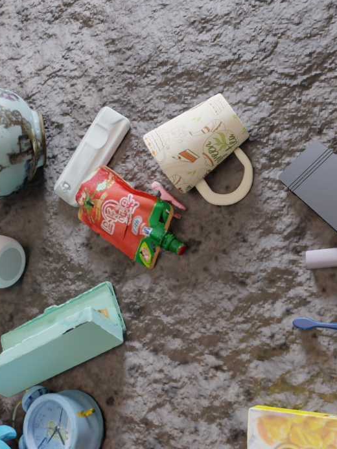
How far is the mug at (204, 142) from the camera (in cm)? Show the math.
Edge pixels: (181, 113), (235, 203)
Physical size ≈ 11.7 cm
Apparent size = √((235 - 181)² + (203 - 113)²) = 105 px
Focal length ≈ 590 px
Distance = focal length × physical size / apparent size = 590 × 11.7 / 105 = 65.7 cm
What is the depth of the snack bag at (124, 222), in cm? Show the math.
Edge pixels: (78, 188), (185, 250)
Physical size ≈ 14.8 cm
Apparent size = √((185 - 78)² + (250 - 188)²) = 124 px
Distance = focal length × physical size / apparent size = 590 × 14.8 / 124 = 70.4 cm
